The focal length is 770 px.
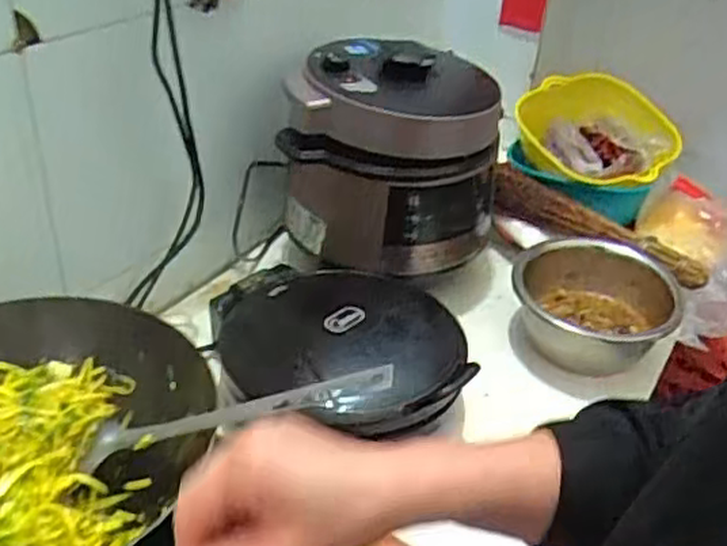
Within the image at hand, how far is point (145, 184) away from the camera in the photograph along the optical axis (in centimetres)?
91.5

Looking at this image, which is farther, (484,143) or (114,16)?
(484,143)

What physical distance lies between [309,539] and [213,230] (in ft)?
2.850

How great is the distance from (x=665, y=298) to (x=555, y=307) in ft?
0.478

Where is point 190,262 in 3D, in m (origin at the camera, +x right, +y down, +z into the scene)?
(-0.243, -0.014, 1.077)

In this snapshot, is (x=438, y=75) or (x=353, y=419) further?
(x=438, y=75)

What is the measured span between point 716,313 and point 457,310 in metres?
0.362

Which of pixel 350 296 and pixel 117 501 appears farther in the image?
pixel 350 296

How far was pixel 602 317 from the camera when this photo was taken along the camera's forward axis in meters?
1.054

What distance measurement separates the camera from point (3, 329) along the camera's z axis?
0.715 m

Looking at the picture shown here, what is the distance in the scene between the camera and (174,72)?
80.9cm

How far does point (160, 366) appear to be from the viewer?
72.6 cm

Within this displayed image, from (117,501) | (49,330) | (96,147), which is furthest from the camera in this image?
(96,147)

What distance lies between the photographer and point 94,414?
0.714 metres

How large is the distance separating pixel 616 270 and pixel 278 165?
0.522m

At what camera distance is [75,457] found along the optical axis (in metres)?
0.651

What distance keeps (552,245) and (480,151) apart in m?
0.193

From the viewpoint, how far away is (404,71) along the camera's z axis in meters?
1.018

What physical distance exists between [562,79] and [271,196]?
561mm

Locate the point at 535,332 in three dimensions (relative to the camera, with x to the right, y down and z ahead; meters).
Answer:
(0.221, 0.076, 0.985)

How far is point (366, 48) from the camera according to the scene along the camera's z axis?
3.577ft

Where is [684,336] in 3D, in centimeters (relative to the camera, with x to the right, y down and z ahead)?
(44.2, 8.7, 105.7)

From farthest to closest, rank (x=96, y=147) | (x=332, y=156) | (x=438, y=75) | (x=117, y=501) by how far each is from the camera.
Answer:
(x=438, y=75), (x=332, y=156), (x=96, y=147), (x=117, y=501)
